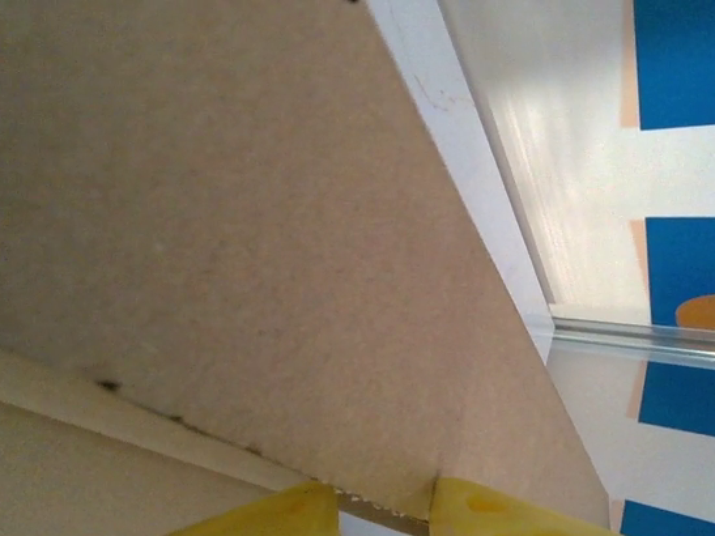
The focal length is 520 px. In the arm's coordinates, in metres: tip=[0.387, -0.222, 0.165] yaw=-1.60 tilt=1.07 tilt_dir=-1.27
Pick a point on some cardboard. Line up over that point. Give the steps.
Cardboard: pixel (216, 222)
Where the gripper would land: (384, 504)
Gap right in the picture ≈ -0.032 m
Gap up in the picture ≈ 0.050 m
Picture right, in the arm's axes = (cos(yaw), sin(yaw)) = (cos(-1.60), sin(-1.60)) = (-0.029, -1.000)
Picture up, in the arm's axes = (-sin(yaw), cos(yaw)) = (1.000, -0.029)
Move = gap right × picture right + gap up × picture up = -0.032 × (-0.029, -1.000) + 0.050 × (1.000, -0.029) = (0.051, 0.031) m
Target = tip + move = (0.387, -0.222) + (0.051, 0.031) = (0.438, -0.191) m
Distance to move = √(0.051² + 0.031²) = 0.060 m
Lined up to begin with (within 0.02 m)? 0.060 ≥ 0.02, so no
